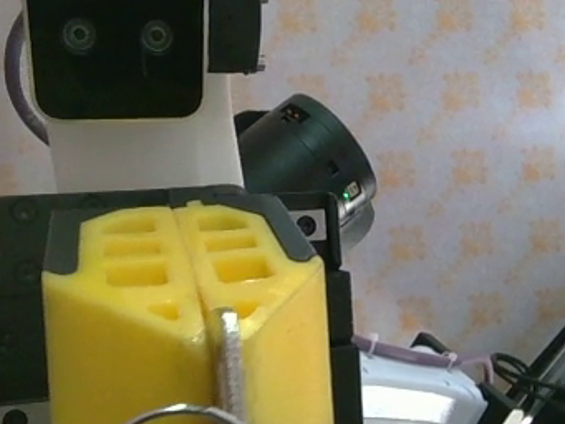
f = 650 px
> I need to know if the point at (x=265, y=95) is closer than 190 cm to the camera.
(A) No (B) Yes
B
> For the point at (x=451, y=260) and the point at (x=229, y=202), which is farther from the camera?
(A) the point at (x=229, y=202) (B) the point at (x=451, y=260)
B
> How much further from the camera does the point at (x=492, y=221) appear to be than the point at (x=284, y=295)?
(A) 73.1 cm (B) 247.7 cm (C) 456.0 cm (D) 134.6 cm
A
> From the camera, how far is the point at (x=141, y=282)?
(A) 11.6 cm (B) 6.3 cm (C) 21.5 cm (D) 39.8 cm
A
